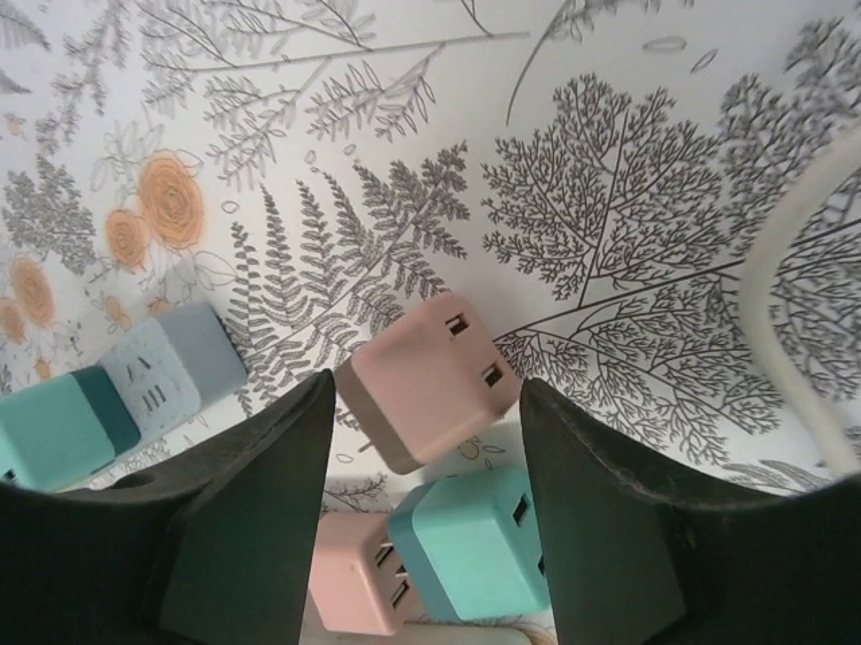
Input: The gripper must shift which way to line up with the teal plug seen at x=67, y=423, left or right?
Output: Hmm, left.
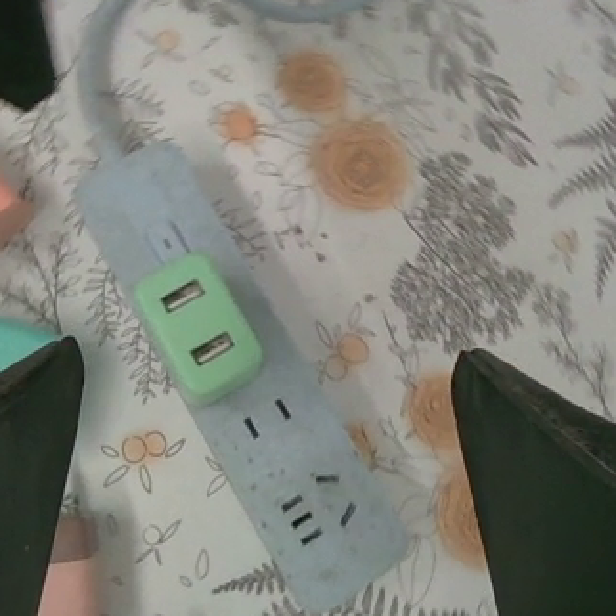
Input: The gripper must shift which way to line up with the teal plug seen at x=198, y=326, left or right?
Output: Hmm, left.
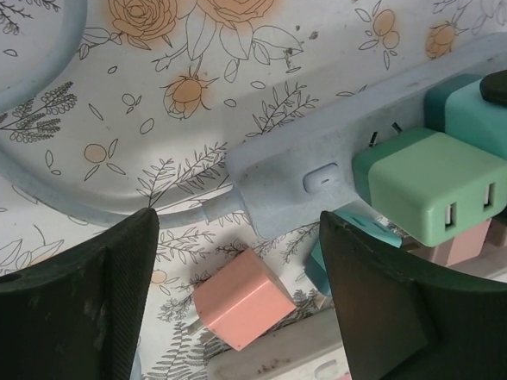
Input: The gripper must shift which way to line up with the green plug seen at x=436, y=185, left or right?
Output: Hmm, right.
